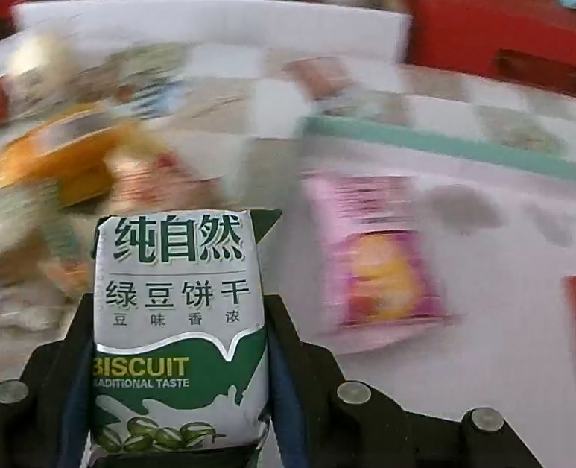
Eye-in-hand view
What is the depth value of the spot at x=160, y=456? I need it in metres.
Approx. 0.090 m.
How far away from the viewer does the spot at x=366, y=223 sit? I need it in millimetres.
Approx. 210 mm.
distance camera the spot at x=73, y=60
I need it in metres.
Approx. 0.307 m.
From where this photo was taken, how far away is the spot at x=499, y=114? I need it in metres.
Approx. 0.349 m.
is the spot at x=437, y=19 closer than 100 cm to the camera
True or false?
True.
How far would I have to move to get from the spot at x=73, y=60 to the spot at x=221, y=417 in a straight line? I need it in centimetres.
Approx. 31.3 cm.
